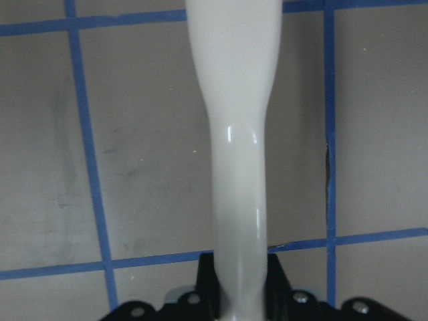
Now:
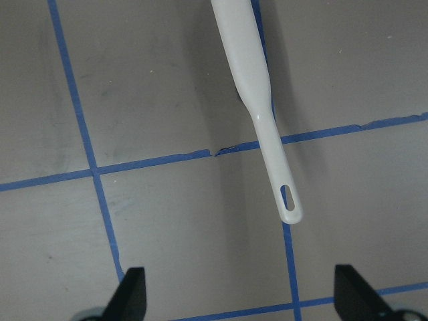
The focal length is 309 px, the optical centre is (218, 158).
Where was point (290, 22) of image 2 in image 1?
[365, 111]
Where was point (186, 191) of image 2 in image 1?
hidden
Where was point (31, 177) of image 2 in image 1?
[23, 267]
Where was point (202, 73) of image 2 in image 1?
hidden
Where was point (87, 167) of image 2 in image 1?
[99, 259]
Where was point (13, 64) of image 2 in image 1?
[15, 128]
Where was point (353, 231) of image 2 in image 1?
out of view
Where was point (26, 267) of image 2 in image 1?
out of view
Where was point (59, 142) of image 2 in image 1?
[65, 227]
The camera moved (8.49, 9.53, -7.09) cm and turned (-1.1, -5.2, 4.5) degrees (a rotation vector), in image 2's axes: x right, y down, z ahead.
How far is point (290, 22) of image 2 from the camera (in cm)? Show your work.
Match in image 1: (365, 111)
Lens distortion: small
Corrected for the turn = (365, 111) rotated by (1.1, 5.2, -4.5) degrees = (397, 89)
Shift in x = 397 - 290 = 107 px
Pixels from centre = 397 - 218 = 179 px
Depth = (focal length × move right - pixels from centre × move ahead) / shift = (309 × 8.49 - 179 × (-7.09)) / 107 = (2623.41 - (-1269.11)) / 107 = 3892.52 / 107 = 36.4 cm
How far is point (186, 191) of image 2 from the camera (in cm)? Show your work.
Match in image 1: hidden, so can't triangulate
Depth ≈ 40.9 cm
